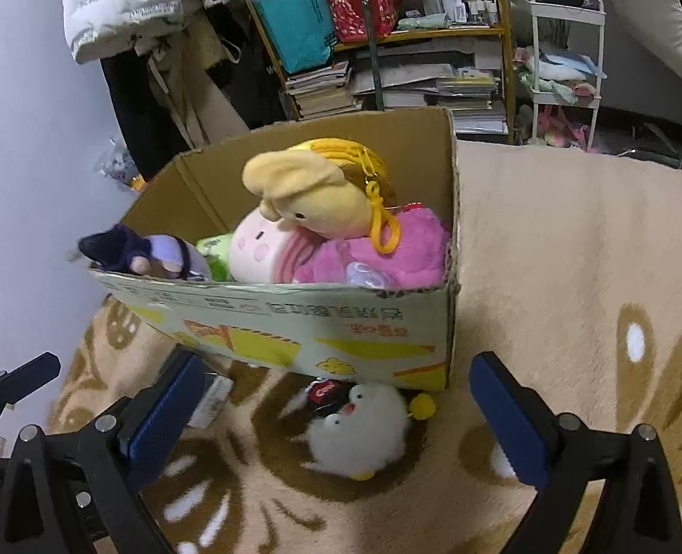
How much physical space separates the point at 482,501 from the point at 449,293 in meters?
0.140

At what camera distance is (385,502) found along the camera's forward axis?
15.6 centimetres

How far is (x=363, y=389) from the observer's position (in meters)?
0.176

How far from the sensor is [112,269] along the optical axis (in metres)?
0.165

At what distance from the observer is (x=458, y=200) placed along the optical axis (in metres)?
0.123

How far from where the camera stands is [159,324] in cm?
21.4

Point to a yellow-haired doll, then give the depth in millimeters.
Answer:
(319, 198), 177 millimeters

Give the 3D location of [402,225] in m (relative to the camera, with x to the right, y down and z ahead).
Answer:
(0.039, -0.033, 0.201)

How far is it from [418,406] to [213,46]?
3.411ft

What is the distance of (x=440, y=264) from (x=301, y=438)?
0.147m

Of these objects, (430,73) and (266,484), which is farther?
(430,73)

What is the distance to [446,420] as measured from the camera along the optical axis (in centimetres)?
17.6

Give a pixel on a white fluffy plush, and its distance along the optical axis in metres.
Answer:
(355, 433), 0.159 metres

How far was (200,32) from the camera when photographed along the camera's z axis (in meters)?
0.681

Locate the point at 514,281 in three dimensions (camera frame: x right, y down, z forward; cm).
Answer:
(12.9, 0.4, 21.5)

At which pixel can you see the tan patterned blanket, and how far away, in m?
[574,240], 0.216 m

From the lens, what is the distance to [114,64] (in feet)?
1.909

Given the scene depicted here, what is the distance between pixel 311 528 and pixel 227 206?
28.8 centimetres

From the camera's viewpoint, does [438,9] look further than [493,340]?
Yes

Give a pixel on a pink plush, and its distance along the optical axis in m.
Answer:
[261, 250], 0.227 m

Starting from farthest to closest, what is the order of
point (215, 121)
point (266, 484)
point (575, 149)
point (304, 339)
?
point (215, 121)
point (575, 149)
point (266, 484)
point (304, 339)
